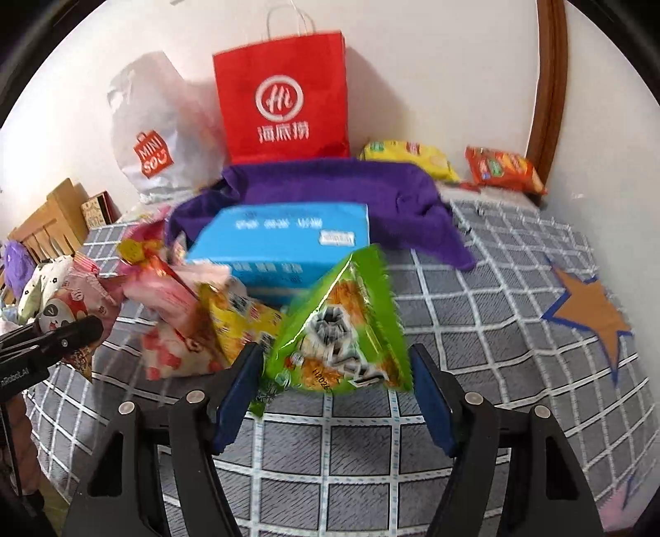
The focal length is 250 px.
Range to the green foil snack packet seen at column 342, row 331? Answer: 0.088 metres
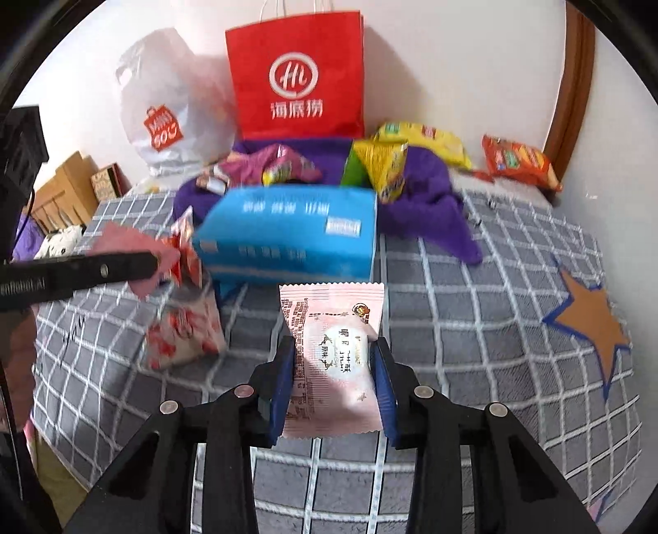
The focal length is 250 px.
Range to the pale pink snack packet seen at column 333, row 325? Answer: 0.111 metres
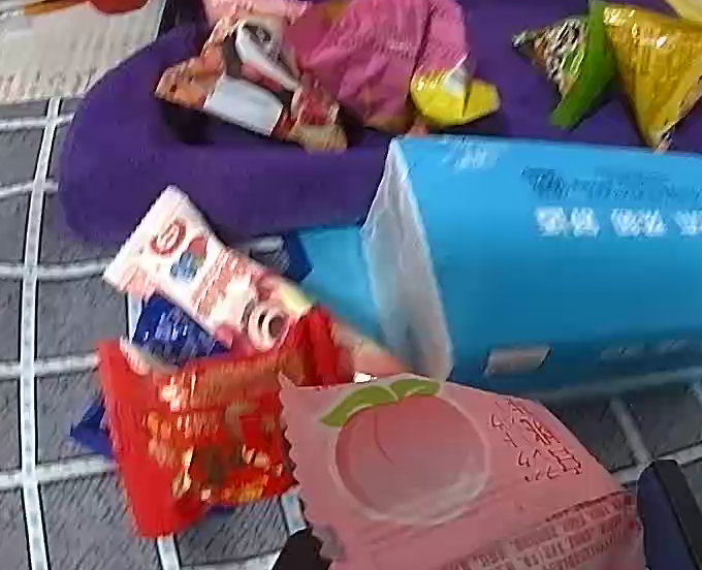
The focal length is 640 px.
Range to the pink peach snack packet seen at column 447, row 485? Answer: 0.091 metres
